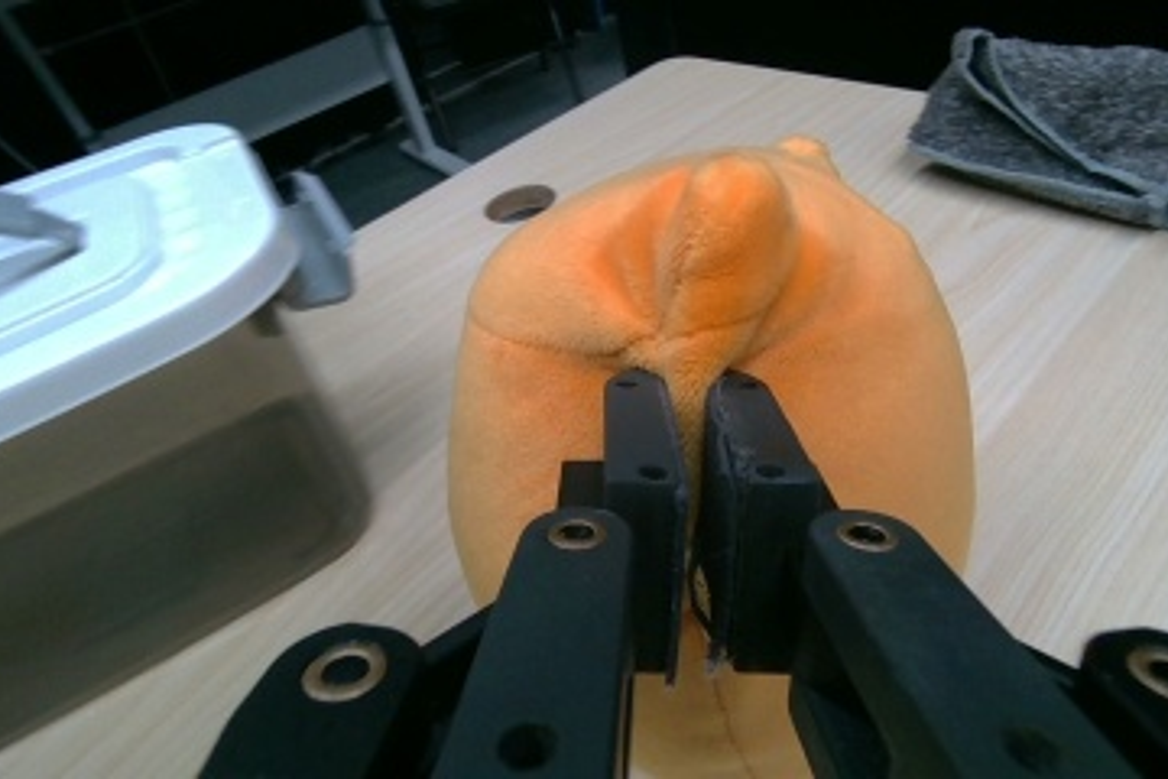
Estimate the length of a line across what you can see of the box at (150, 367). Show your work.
Real size ≈ 20.6 cm
Endpoints: (150, 137), (150, 663)
Size in pixels = 663 − 137 = 526 px
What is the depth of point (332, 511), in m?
0.273
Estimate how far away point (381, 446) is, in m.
0.329
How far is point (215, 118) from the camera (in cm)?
180.2
